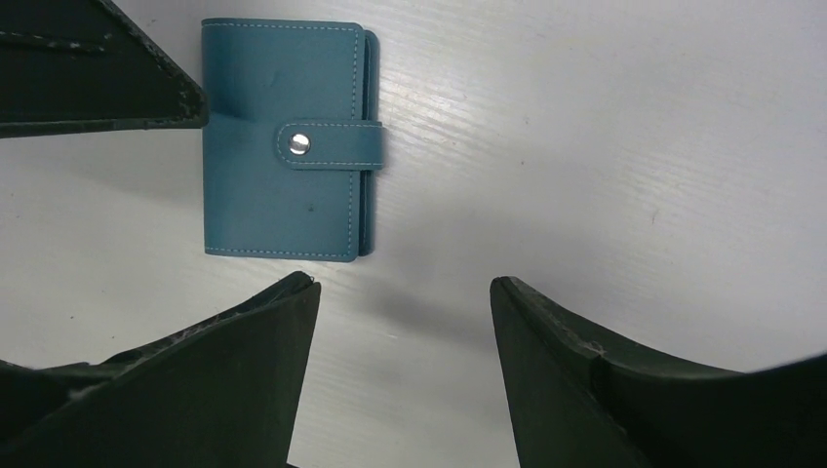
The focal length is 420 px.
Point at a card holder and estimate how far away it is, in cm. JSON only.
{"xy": [294, 136], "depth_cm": 18.3}
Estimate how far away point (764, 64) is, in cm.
18.4
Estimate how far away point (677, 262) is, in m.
0.197
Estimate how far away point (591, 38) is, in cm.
18.8
